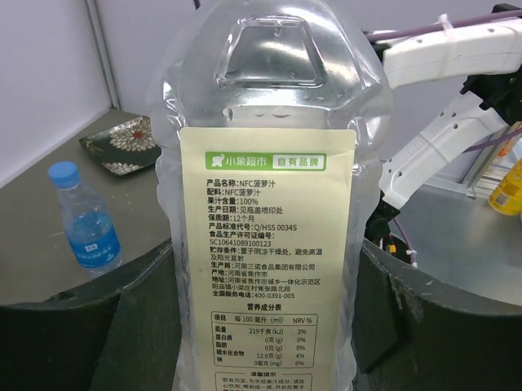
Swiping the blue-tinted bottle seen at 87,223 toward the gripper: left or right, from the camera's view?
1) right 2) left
1
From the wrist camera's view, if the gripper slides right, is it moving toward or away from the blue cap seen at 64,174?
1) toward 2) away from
2
